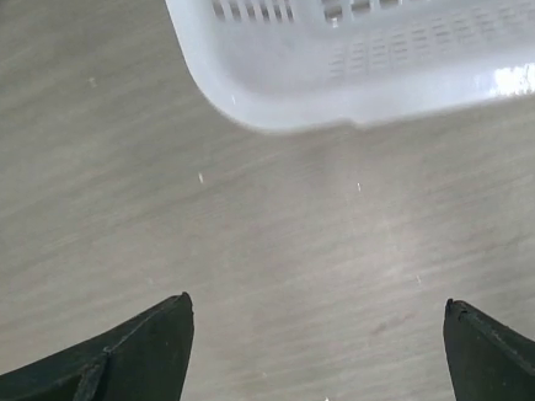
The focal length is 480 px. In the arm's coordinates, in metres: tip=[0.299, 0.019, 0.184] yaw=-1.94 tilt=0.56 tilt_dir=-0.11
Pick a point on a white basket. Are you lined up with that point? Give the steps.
White basket: pixel (422, 43)
Going straight down, the gripper lands at: (363, 191)
Gap right in the image: about 0.030 m
Gap up in the image: about 0.083 m
Image right, in the arm's axes = (cos(yaw), sin(yaw)) = (cos(-1.94), sin(-1.94)) = (-0.361, -0.933)
Image up, in the arm's axes = (-sin(yaw), cos(yaw)) = (0.933, -0.361)
Move = gap right * image right + gap up * image up = 0.030 * (-0.361, -0.933) + 0.083 * (0.933, -0.361) = (0.067, -0.058) m
Target = tip + move = (0.299, 0.019) + (0.067, -0.058) = (0.366, -0.039) m
Distance to move = sqrt(0.067^2 + (-0.058)^2) = 0.089 m
Lined up (within 0.02 m)? 0.089 >= 0.02, so no
